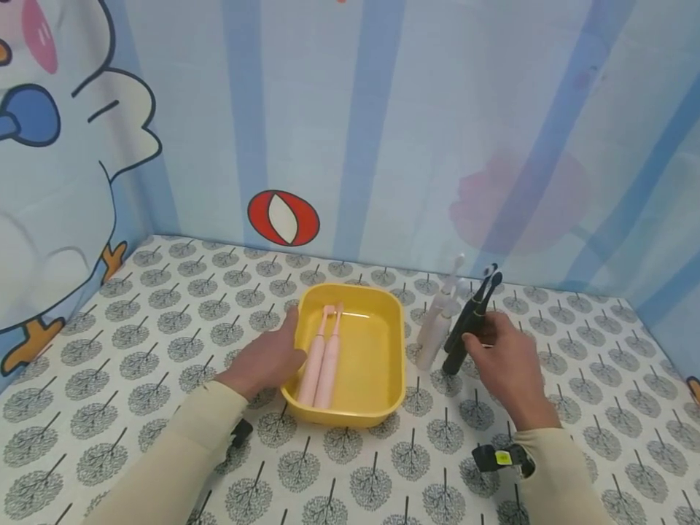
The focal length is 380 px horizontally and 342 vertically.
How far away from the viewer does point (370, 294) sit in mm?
640

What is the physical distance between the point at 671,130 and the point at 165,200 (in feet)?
2.823

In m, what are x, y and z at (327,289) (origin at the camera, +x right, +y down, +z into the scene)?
(-0.039, 0.050, 0.634)

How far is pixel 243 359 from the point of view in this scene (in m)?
0.445

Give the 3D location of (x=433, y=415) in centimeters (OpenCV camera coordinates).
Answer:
(11.7, 23.7, 52.7)

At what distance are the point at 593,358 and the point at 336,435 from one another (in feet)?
1.542

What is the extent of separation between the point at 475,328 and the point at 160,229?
62.7 cm

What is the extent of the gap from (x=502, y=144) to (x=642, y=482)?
21.63 inches

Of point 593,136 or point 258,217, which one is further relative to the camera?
point 258,217

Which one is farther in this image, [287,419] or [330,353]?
[330,353]

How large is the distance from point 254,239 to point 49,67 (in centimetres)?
40.9

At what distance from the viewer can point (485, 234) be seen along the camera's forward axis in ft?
2.314

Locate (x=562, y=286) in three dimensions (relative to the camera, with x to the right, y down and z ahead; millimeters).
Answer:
(441, 55, 772)

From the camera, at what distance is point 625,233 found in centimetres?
67.1

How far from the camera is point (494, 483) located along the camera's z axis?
1.521 ft

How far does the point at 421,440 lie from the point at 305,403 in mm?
163

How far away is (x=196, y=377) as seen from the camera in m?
0.532

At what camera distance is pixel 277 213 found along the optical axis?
72.3 cm

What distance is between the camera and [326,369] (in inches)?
21.36

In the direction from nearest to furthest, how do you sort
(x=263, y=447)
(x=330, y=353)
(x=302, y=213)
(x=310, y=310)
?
(x=263, y=447) < (x=330, y=353) < (x=310, y=310) < (x=302, y=213)

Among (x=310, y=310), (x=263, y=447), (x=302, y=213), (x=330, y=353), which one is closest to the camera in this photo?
(x=263, y=447)

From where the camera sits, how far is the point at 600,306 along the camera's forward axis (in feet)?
2.474

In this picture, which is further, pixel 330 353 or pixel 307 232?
pixel 307 232
